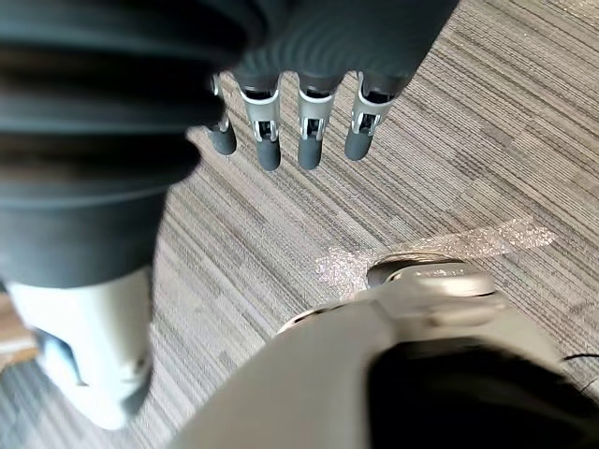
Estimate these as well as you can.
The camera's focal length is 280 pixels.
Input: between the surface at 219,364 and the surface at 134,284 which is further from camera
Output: surface at 219,364
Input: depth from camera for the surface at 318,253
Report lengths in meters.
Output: 0.595
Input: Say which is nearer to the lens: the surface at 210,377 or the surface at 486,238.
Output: surface at 486,238
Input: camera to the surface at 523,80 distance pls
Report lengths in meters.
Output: 0.521
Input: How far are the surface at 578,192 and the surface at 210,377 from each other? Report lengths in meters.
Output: 0.822
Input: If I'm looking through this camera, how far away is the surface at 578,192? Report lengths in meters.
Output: 0.488
